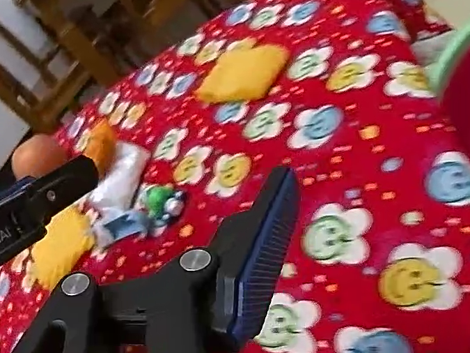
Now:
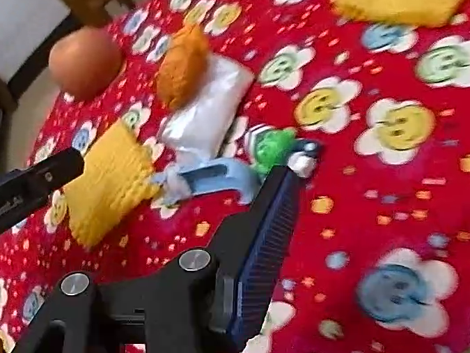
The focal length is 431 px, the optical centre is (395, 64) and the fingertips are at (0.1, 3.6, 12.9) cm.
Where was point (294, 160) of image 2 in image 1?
[168, 204]
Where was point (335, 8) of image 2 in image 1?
[199, 96]
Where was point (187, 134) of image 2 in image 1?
[106, 197]
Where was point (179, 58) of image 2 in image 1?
[95, 145]
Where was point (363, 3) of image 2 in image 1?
[213, 89]
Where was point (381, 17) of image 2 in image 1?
[226, 98]
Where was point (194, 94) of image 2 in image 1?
[108, 170]
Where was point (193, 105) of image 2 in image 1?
[108, 177]
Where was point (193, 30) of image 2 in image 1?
[104, 124]
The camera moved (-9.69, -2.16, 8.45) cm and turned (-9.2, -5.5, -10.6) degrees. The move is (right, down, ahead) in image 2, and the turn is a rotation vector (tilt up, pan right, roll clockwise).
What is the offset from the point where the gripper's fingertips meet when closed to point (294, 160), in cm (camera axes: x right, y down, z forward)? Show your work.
Match in image 1: (168, 204)
Lens distortion: too large to triangulate
Depth ≈ 20.6 cm
Right of the camera ≈ -5.0 cm
Down from the camera ≈ 4.7 cm
From the fingertips = (right, down, depth) - fingertips = (-5.0, 4.7, 20.6) - (0.1, 3.6, 12.9) = (-5.1, 1.1, 7.7) cm
Would the fingertips close on that exact spot? no
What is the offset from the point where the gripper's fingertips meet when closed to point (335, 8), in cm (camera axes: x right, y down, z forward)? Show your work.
Match in image 1: (199, 96)
Lens distortion: too large to triangulate
Depth ≈ 27.6 cm
Right of the camera = (x - centre x) · depth / focal length = (335 - 395) · 27.6 / 431 = -3.8 cm
Down from the camera = (y - centre y) · depth / focal length = (8 - 64) · 27.6 / 431 = -3.6 cm
From the fingertips = (right, down, depth) - fingertips = (-3.8, -3.6, 27.6) - (0.1, 3.6, 12.9) = (-3.9, -7.2, 14.7) cm
Would the fingertips close on that exact spot? no
